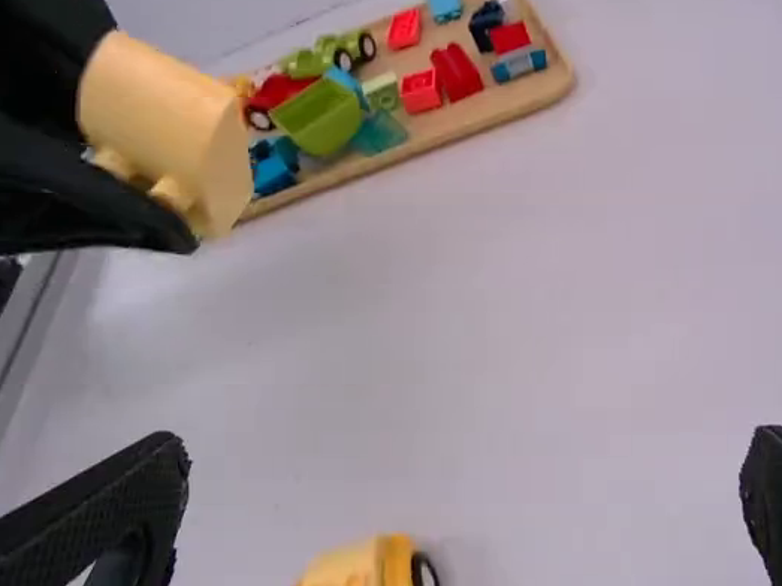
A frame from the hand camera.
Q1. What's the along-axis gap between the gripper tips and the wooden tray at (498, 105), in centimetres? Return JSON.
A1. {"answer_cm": 42.4}

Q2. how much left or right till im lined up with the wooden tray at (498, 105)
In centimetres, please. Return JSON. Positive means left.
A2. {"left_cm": -2.5}

